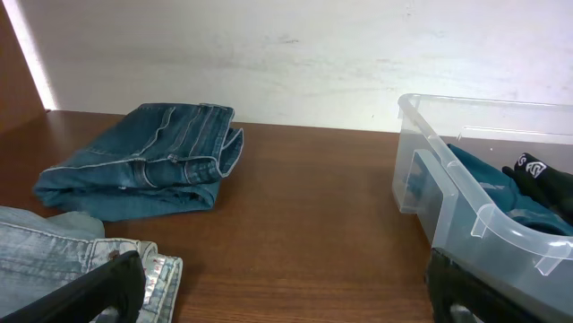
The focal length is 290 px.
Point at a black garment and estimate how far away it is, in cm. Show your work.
Position in the image: (543, 183)
Opposite edges: (535, 200), (554, 169)
Size in the image = sqrt((554 - 535)^2 + (200 - 169)^2) = 36 px
True size ≈ 4.2 cm
Depth = focal length * true size / size in the image = 290 * 4.2 / 36 = 33.8 cm
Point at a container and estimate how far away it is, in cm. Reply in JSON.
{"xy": [517, 257], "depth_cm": 17.6}
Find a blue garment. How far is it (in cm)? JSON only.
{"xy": [148, 171], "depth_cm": 34.7}
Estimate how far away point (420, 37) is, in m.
0.527
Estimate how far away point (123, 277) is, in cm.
8.3
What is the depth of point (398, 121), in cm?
61.0
